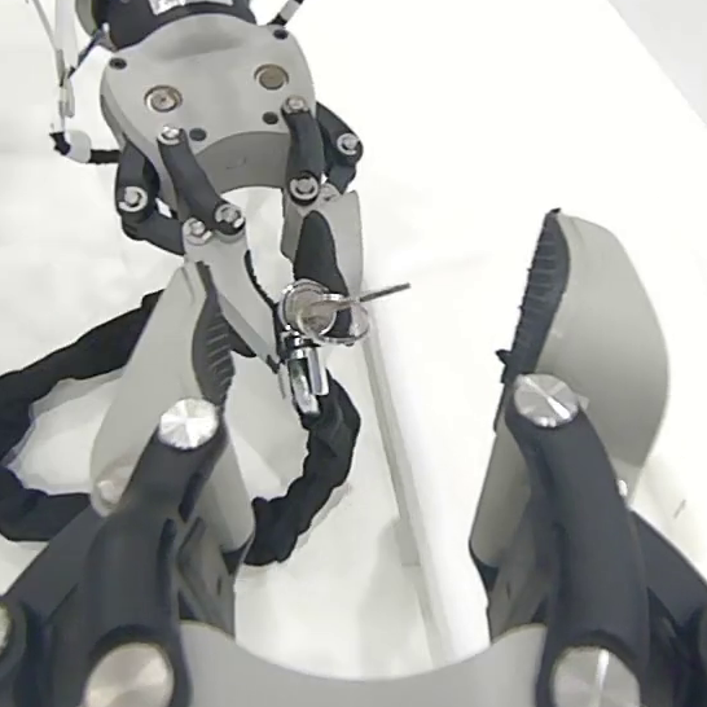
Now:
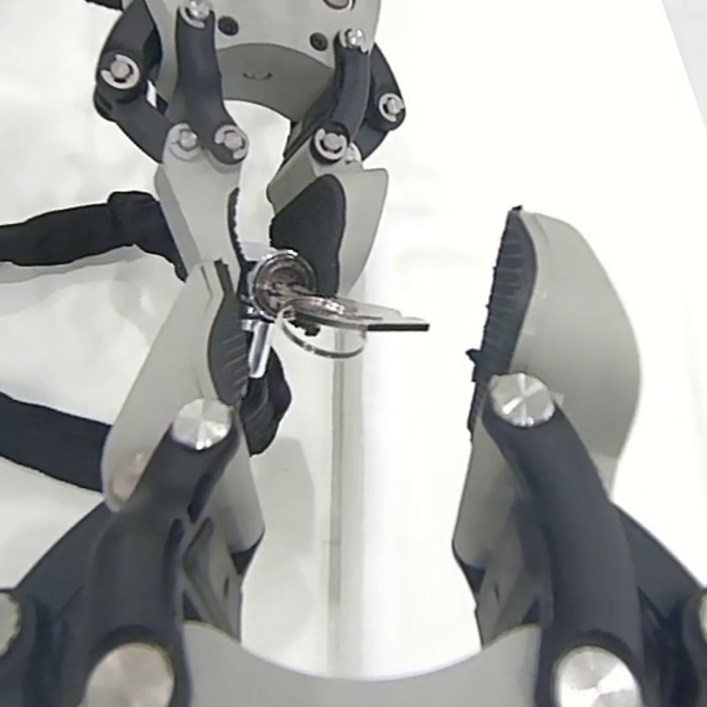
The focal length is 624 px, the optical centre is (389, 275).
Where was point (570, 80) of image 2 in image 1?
[528, 83]
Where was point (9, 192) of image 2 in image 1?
[58, 324]
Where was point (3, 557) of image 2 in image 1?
hidden
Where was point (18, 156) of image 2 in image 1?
[59, 291]
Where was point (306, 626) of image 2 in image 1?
[408, 649]
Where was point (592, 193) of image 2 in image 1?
[578, 176]
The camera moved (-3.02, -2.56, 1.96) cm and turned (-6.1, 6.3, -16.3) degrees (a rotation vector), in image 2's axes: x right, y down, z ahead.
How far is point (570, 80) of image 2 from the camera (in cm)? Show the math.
Same point in image 1: (528, 83)
Lens distortion: small
Corrected for the turn = (528, 83) rotated by (6.1, -6.3, 16.3) degrees = (520, 52)
Disparity in x = 520 - 570 = -50 px
Pixels from centre = 520 - 389 = 131 px
Depth = (focal length * move right - pixels from centre * move ahead) / disparity = (624 * (-3.02) - 131 * 1.96) / (-50) = (-1884.48 - 256.76) / (-50) = -2141.24 / (-50) = 42.8 cm
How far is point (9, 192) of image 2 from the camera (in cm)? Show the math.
Same point in image 1: (58, 324)
Lens distortion: small
Corrected for the turn = (58, 324) rotated by (6.1, -6.3, 16.3) degrees = (-28, 147)
Disparity in y = 147 - 192 = -45 px
Pixels from centre = 147 - 275 = -128 px
Depth = (focal length * move down - pixels from centre * move ahead) / disparity = (624 * (-2.56) - (-128) * 1.96) / (-45) = (-1597.44 - (-250.88)) / (-45) = -1346.56 / (-45) = 29.9 cm
